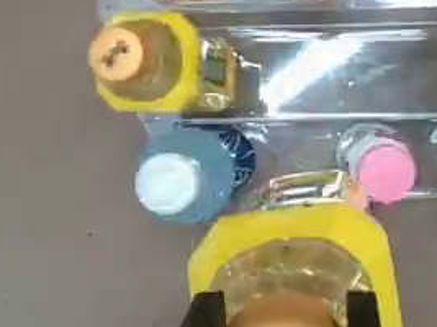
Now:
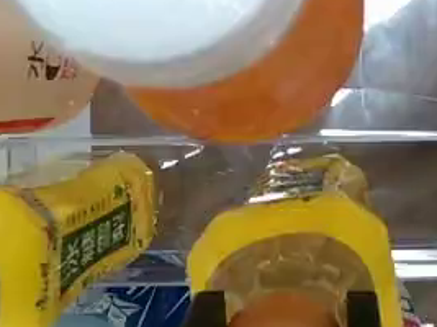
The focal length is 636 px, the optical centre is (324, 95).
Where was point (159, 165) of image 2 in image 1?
[235, 51]
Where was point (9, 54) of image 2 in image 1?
out of view
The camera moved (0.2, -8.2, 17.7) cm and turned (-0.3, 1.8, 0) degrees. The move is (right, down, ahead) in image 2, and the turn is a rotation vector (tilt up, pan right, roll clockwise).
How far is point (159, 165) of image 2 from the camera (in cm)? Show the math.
Same point in image 1: (235, 51)
Lens distortion: small
With the camera's turn undone = (235, 51) rotated by (0.3, -1.8, 0) degrees = (214, 47)
Parallax in y = 47 - 165 = -118 px
Pixels from centre = 47 - 95 = -48 px
Depth = (focal length * move down - pixels from centre * move ahead) / parallax = (636 * (-8.2) - (-48) * 17.7) / (-118) = (-5215.2 - (-849.6)) / (-118) = -4365.6 / (-118) = 37.0 cm
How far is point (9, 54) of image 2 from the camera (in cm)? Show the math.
Same point in image 1: out of view, so can't triangulate
Depth ~ 18.1 cm
